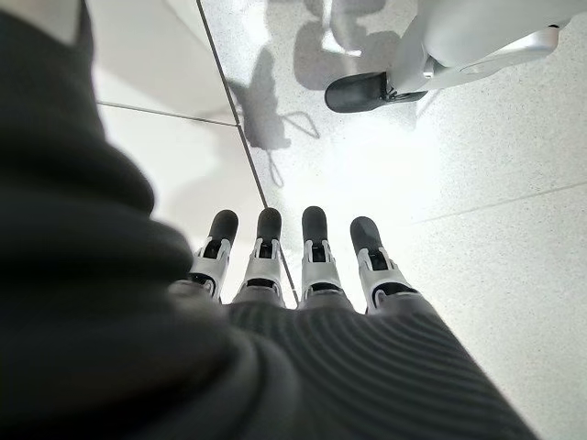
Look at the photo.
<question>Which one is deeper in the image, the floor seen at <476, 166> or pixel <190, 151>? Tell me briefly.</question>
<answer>The floor seen at <476, 166> is the more distant one.</answer>
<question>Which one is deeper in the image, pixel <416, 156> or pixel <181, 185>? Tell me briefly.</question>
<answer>Pixel <416, 156> is the more distant one.</answer>
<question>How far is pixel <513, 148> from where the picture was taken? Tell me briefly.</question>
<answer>482 mm, roughly.</answer>
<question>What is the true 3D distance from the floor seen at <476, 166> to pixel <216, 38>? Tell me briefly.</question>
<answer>Roughly 548 mm.</answer>
